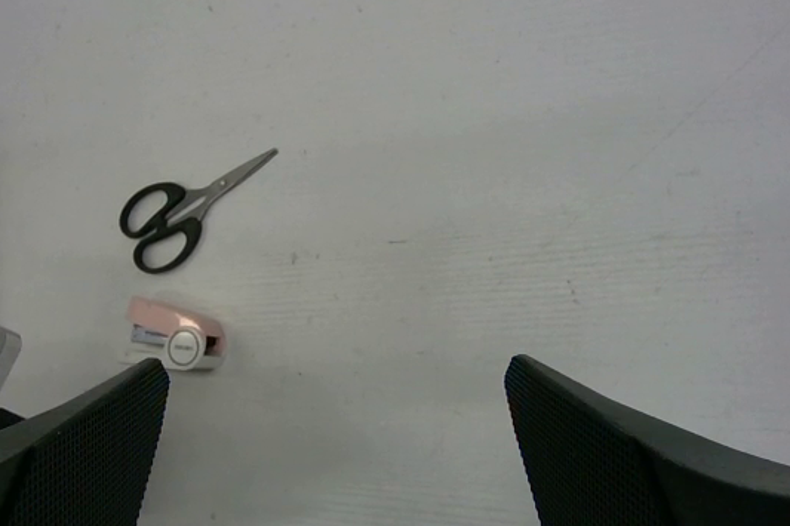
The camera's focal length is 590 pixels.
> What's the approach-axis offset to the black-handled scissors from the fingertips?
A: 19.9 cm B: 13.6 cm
A
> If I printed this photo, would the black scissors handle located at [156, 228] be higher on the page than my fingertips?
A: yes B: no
A
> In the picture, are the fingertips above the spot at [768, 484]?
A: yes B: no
A
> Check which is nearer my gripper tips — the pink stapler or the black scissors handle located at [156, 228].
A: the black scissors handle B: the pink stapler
B
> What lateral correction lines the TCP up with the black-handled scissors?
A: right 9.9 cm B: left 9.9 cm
B
